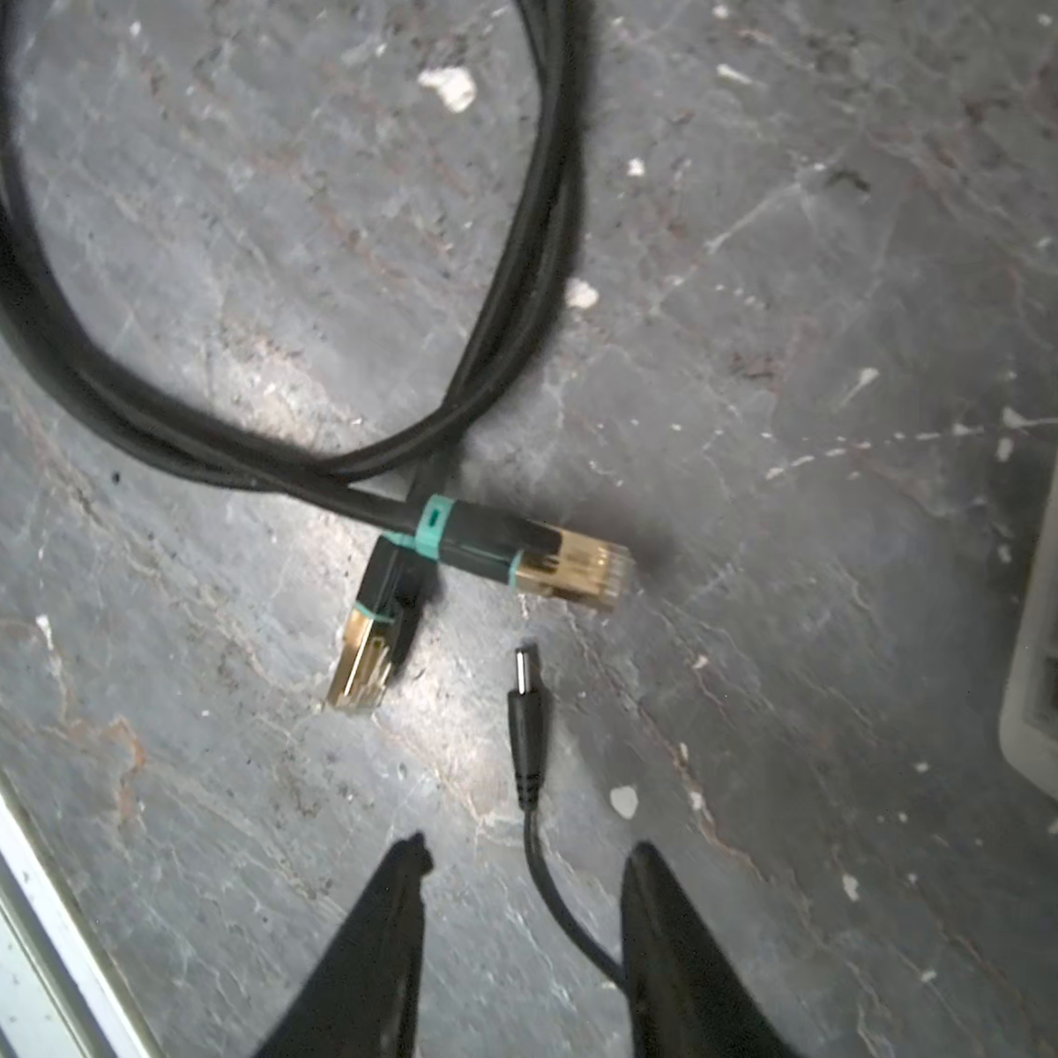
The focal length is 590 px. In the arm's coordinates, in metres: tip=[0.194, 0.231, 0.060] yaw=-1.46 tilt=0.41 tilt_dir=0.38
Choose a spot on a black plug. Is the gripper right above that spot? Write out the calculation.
Black plug: pixel (527, 703)
Spot straight below the gripper: (543, 741)
Gap right in the picture ≈ -0.004 m
Gap up in the picture ≈ 0.009 m
Picture right, in the arm's axes = (cos(yaw), sin(yaw)) = (cos(-1.46), sin(-1.46)) = (0.111, -0.994)
Picture up, in the arm's axes = (-sin(yaw), cos(yaw)) = (0.994, 0.111)
Move = gap right · picture right + gap up · picture up = -0.004 · (0.111, -0.994) + 0.009 · (0.994, 0.111) = (0.009, 0.005) m
New position = tip + move = (0.194, 0.231) + (0.009, 0.005) = (0.203, 0.236) m
Distance to move = √(0.009² + 0.005²) = 0.010 m
Lined up (within 0.02 m)? 0.010 < 0.02, so yes
